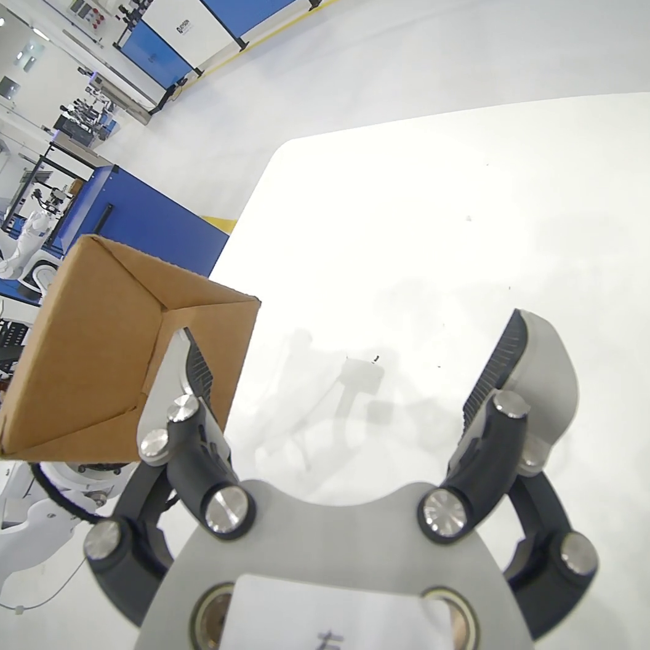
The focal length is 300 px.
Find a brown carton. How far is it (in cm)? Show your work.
Pixel: (114, 308)
Edge pixels: (94, 462), (173, 266)
Apparent size = √((173 − 94)² + (462 − 266)²) = 211 px
Real size ≈ 8.7 cm
Depth = focal length × real size / apparent size = 300 × 8.7 / 211 = 12.4 cm
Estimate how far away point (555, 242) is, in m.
0.30
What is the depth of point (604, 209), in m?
0.28
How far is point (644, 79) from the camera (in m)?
0.89
